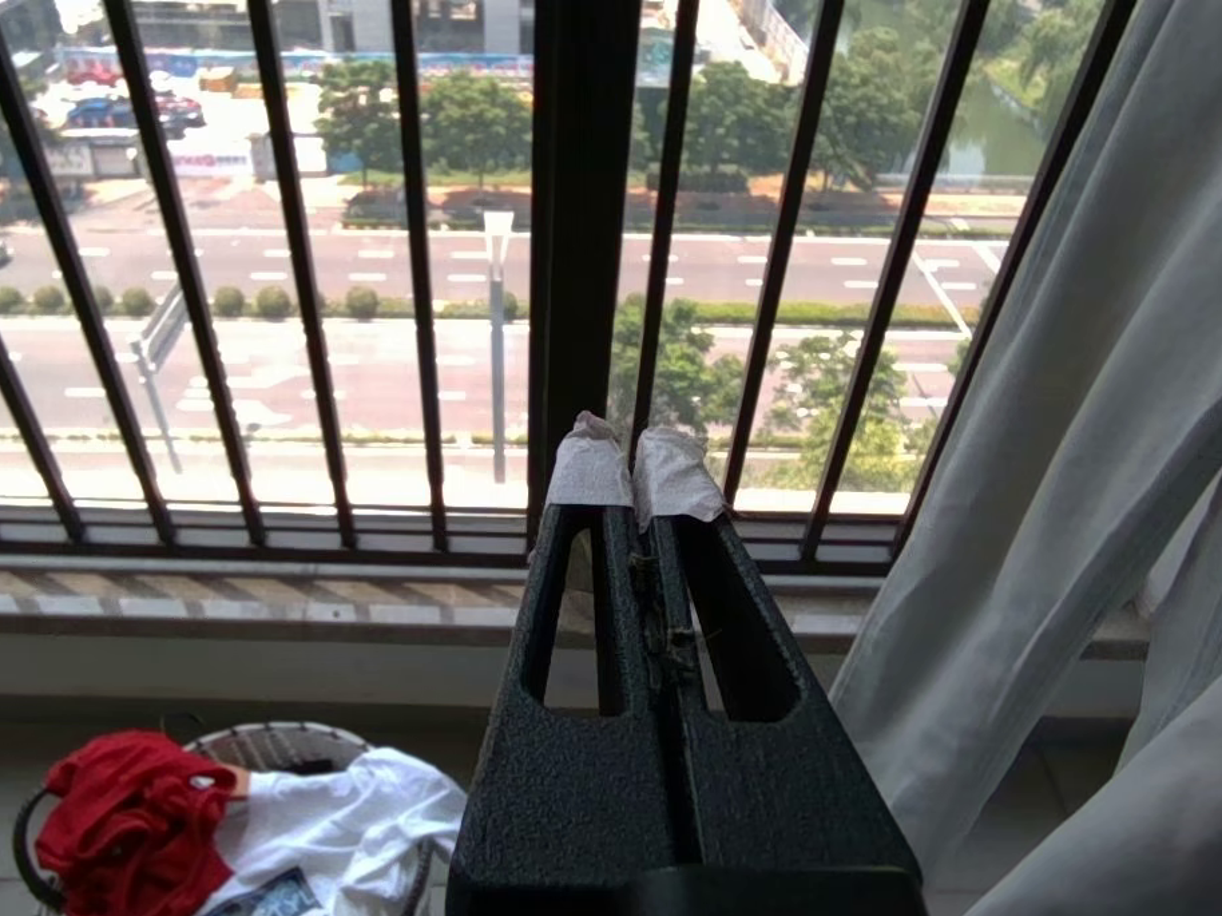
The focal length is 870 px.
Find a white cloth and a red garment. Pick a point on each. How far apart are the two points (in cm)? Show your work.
White cloth: pixel (321, 833), depth ~ 87.7 cm
Red garment: pixel (126, 851), depth ~ 80.7 cm
Gap in the image plane ~ 16.4 cm
Depth gap = 87.7 - 80.7 = 7.0 cm
Total distance = sqrt(gap in the image plane**2 + depth gap**2) = sqrt(16.4**2 + 7.0**2) = 17.8 cm
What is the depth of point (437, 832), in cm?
86.0
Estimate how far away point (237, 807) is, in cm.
90.8
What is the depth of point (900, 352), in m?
1.029
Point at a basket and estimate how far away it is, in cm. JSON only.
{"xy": [268, 746], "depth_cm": 99.4}
